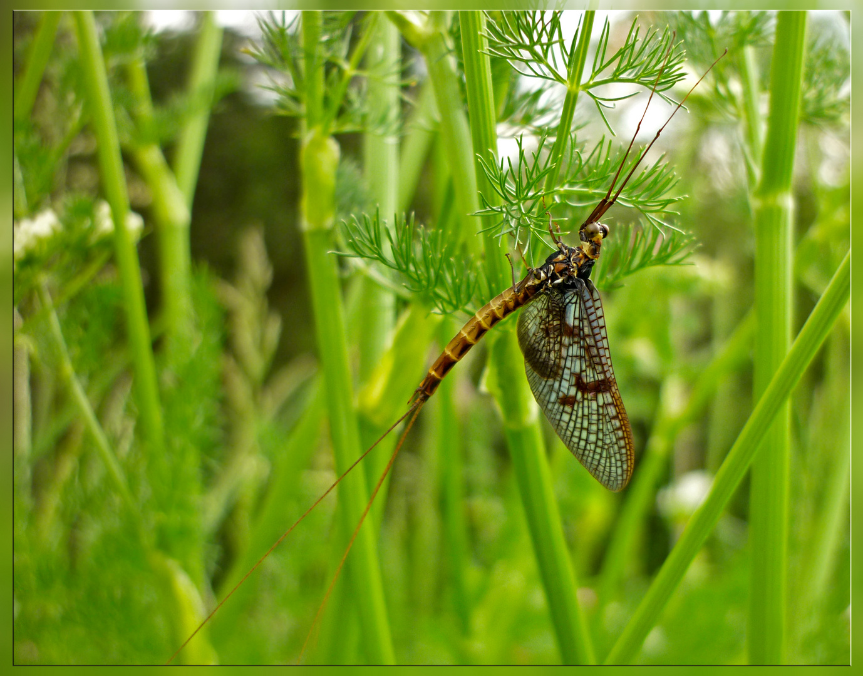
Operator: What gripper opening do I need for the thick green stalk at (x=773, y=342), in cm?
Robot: 0.3
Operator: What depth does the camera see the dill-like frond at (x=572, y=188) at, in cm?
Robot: 6.3
